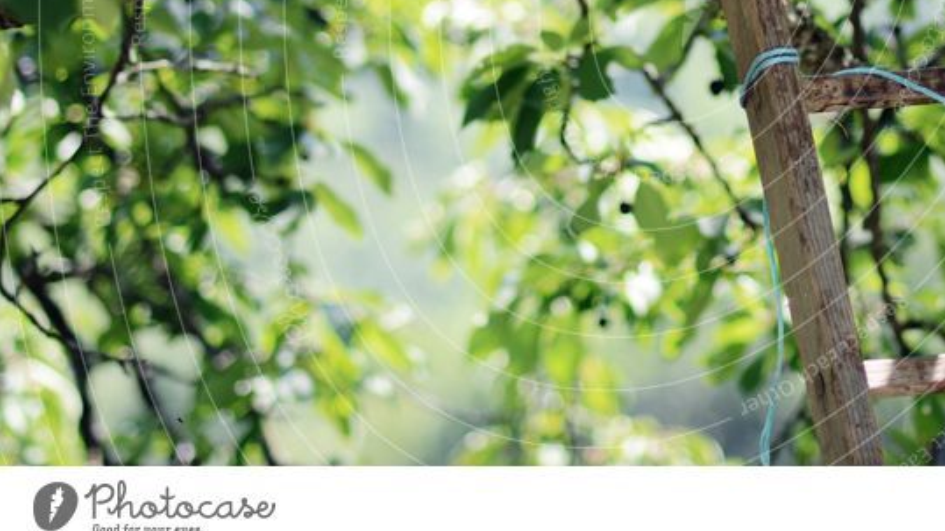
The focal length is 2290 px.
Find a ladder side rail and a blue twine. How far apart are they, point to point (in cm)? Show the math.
Ladder side rail: at (775, 95), depth: about 224.5 cm
Blue twine: at (767, 221), depth: about 228.3 cm
Difference in the image plane: about 12.7 cm
Depth difference = 228.3 - 224.5 = 3.8 cm
Straight-line distance = sqrt(difference in the image plane^2 + depth difference^2) = sqrt(12.7^2 + 3.8^2) = 13.3 cm
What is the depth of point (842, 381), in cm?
219.7
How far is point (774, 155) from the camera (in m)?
2.233
